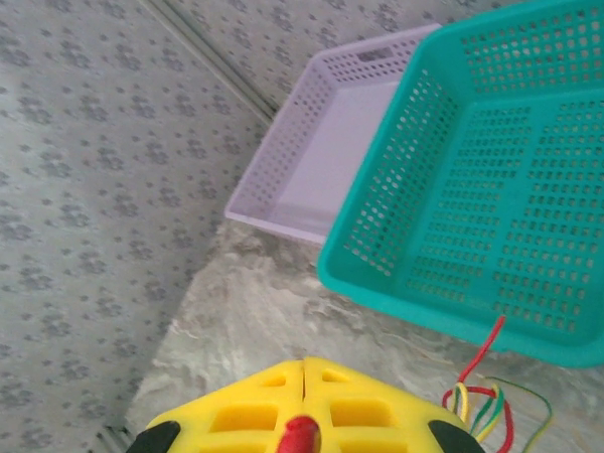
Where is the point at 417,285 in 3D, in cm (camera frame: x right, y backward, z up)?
(13.0, -44.5, -6.7)

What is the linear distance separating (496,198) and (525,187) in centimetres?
3.1

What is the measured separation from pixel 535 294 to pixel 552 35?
269 millimetres

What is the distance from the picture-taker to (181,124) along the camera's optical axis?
2.554 feet

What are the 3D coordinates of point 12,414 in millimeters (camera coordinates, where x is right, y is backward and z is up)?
(-457, -610, -297)

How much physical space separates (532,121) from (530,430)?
33.0 cm

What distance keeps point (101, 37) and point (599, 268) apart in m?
0.774

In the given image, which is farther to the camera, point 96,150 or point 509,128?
point 96,150

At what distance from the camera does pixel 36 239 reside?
0.619 m

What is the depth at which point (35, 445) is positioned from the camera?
63.4 centimetres

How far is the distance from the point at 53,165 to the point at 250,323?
40.8 cm

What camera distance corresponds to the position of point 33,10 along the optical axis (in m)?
0.599

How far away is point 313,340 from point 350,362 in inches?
2.57

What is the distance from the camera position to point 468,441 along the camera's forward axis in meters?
0.058

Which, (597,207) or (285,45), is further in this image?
(285,45)

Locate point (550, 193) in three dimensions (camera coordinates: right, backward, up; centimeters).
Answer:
(25.3, -40.0, 3.3)

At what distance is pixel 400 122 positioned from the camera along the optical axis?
0.463 m

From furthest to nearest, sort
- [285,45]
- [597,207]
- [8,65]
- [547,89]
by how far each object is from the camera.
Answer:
[285,45] > [8,65] > [547,89] > [597,207]

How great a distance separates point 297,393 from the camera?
7.3cm

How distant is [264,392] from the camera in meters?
0.074

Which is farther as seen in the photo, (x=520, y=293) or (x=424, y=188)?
(x=424, y=188)

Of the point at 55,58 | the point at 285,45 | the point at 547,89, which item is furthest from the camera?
the point at 285,45

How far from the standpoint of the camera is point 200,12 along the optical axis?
72.9 centimetres
